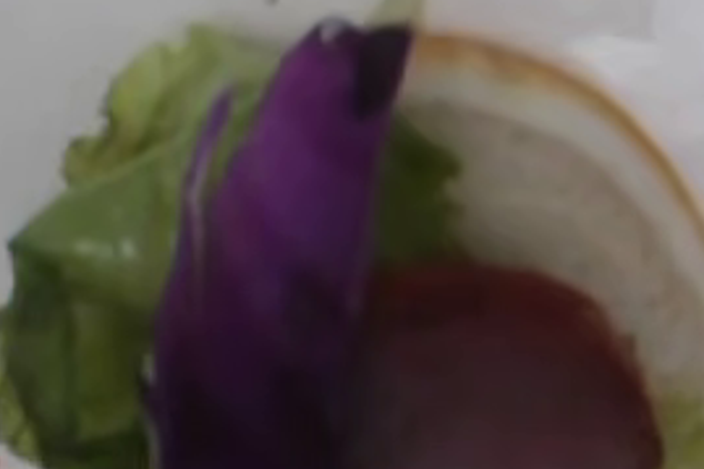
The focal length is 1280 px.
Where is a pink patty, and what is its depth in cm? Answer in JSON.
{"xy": [488, 451], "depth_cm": 15.3}
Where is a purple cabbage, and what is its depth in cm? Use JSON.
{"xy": [268, 370], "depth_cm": 13.8}
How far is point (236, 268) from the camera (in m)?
0.134
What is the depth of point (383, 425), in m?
0.149
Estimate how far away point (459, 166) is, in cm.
15.5
